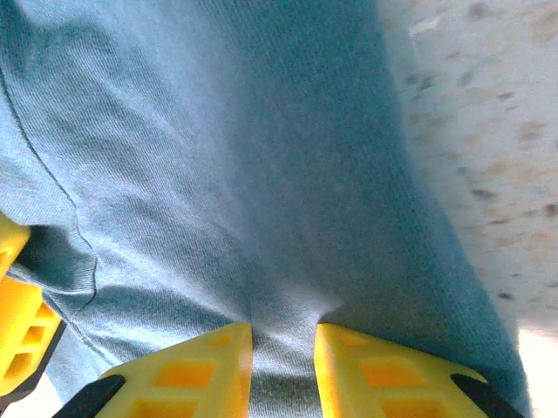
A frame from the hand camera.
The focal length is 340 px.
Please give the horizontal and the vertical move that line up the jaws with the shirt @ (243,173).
left 1.1 cm, then up 4.3 cm
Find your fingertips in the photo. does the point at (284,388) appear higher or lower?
lower
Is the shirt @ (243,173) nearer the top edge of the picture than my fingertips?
yes
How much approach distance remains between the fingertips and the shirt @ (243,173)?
1.3 cm
